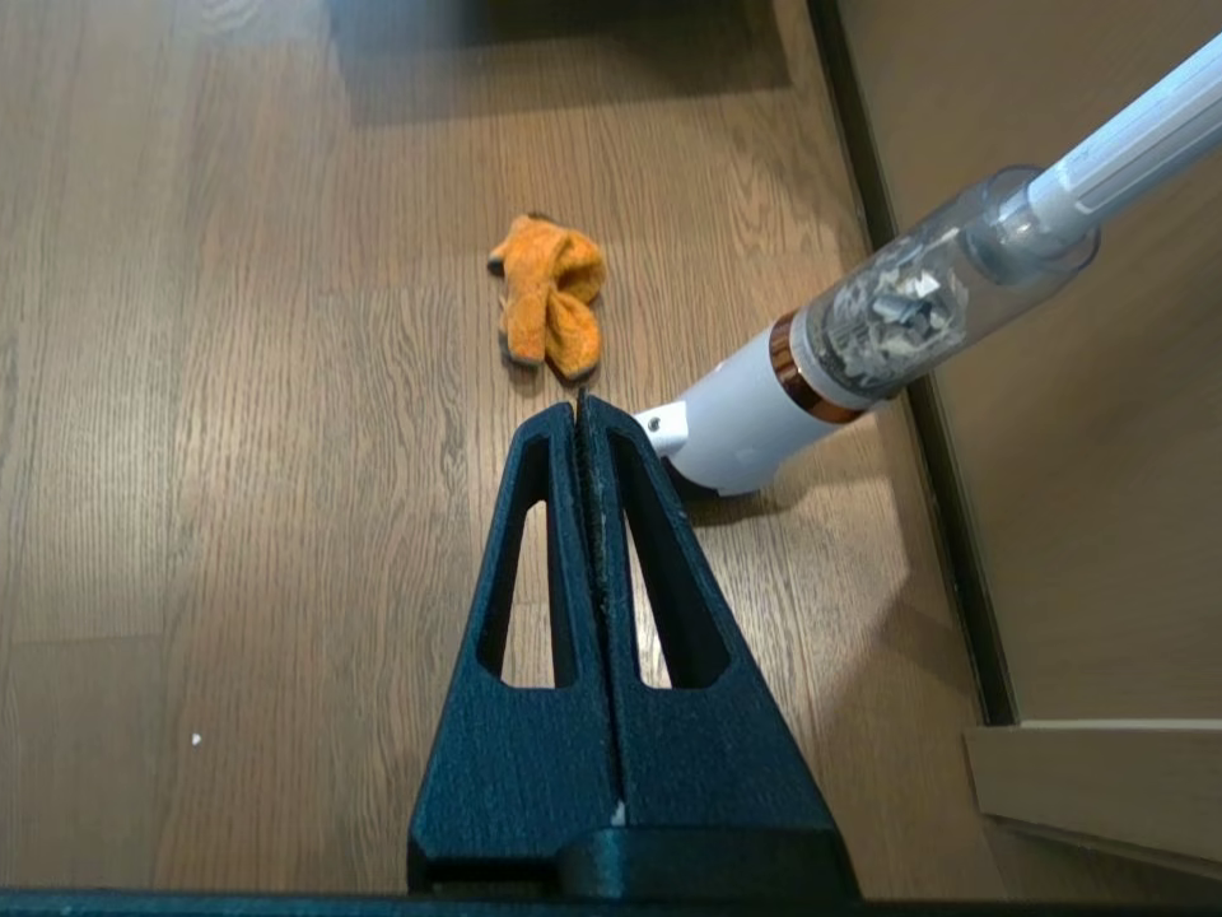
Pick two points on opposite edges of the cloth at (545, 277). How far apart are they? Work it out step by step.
True size: about 12.8 cm
Opposite edges: (541, 366), (549, 219)
Apparent size = sqrt((549 - 541)^2 + (366 - 219)^2) = 147 px
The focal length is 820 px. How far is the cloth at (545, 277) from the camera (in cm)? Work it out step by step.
Depth = focal length * true size / apparent size = 820 * 12.8 / 147 = 71.4 cm
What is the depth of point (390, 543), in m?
0.671
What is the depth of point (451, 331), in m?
0.732
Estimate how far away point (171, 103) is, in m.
0.830
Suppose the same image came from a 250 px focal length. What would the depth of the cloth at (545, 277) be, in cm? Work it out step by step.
Depth = focal length * true size / apparent size = 250 * 12.8 / 147 = 21.8 cm
